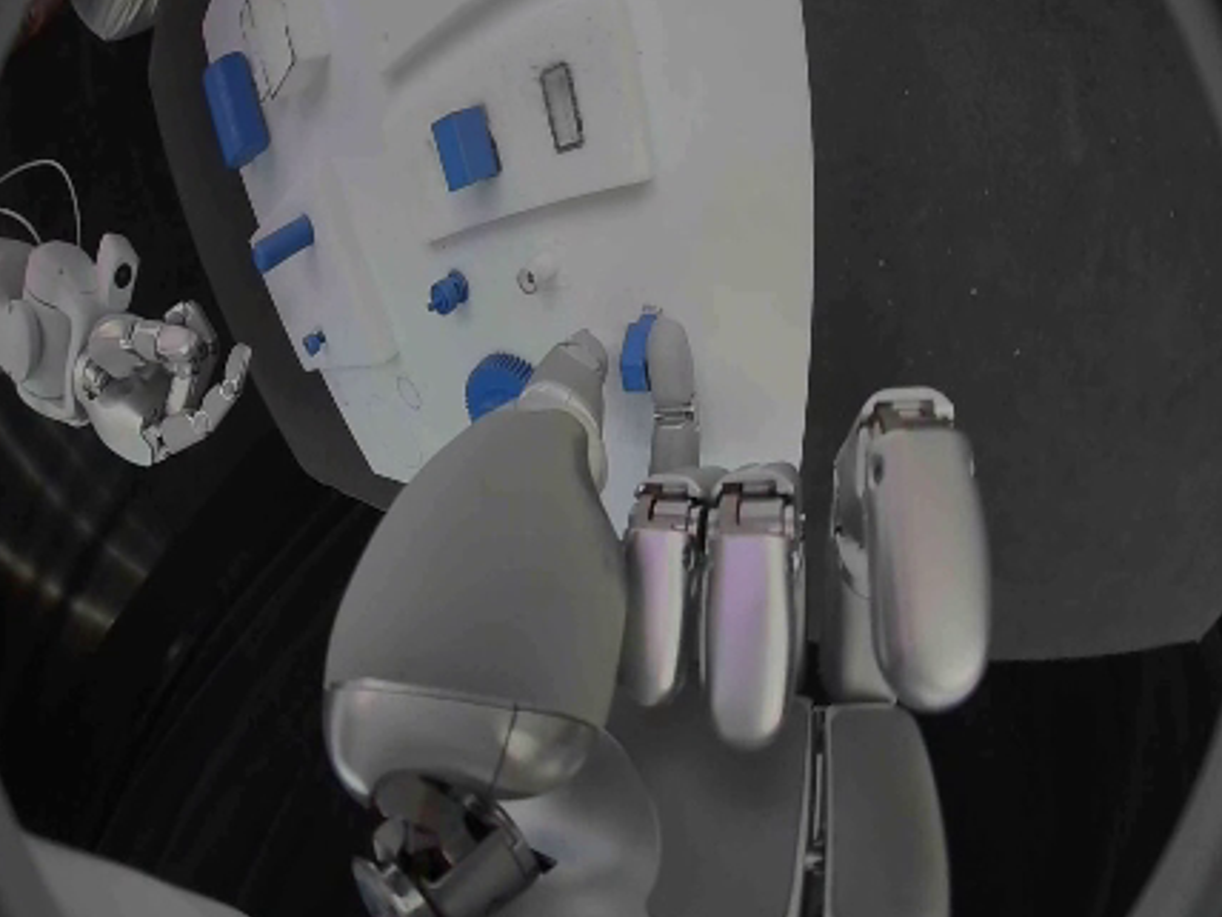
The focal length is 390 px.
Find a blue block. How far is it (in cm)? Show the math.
Position in the image: (469, 155)
Edges: (454, 112), (475, 180)
Size in pixels = √((475 − 454)² + (180 − 112)²) = 71 px
True size ≈ 2.2 cm
Depth = focal length × true size / size in pixels = 390 × 2.2 / 71 = 12.1 cm
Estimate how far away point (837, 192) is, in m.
0.102
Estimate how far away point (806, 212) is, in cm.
10.6
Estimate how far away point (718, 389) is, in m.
0.154
